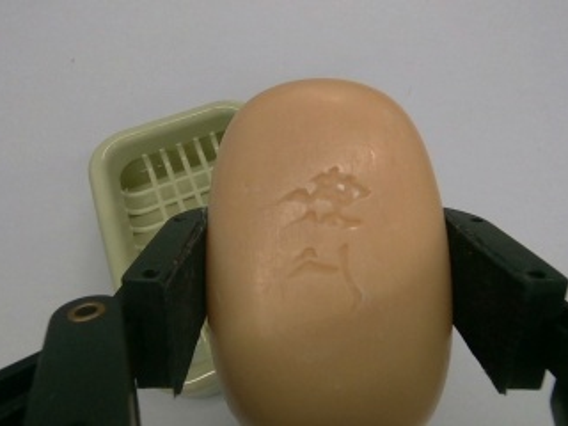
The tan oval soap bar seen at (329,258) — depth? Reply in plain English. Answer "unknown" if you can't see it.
The tan oval soap bar seen at (329,258) sits 0.074 meters from the camera.
